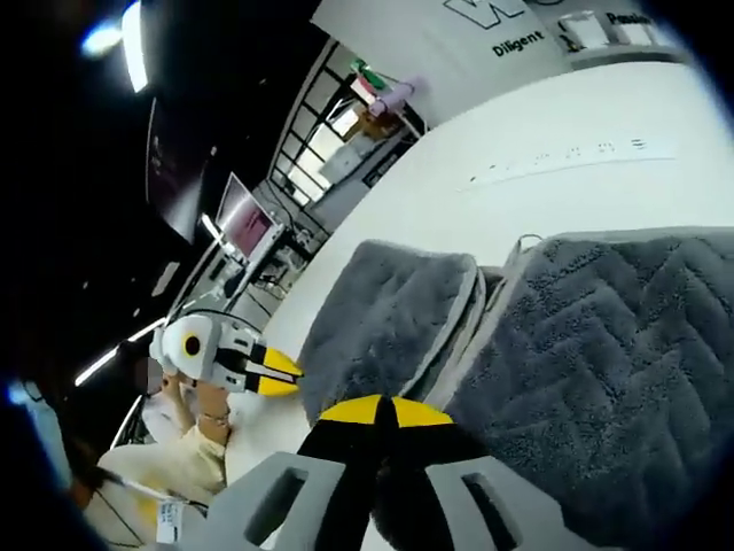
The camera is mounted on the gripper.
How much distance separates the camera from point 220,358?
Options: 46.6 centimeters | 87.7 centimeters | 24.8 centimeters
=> 24.8 centimeters
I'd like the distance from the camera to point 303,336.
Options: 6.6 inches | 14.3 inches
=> 14.3 inches
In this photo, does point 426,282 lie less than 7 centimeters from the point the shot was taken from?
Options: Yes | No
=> No
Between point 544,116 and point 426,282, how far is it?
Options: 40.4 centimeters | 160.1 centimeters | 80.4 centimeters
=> 40.4 centimeters
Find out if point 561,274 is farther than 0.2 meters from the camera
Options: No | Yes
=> No
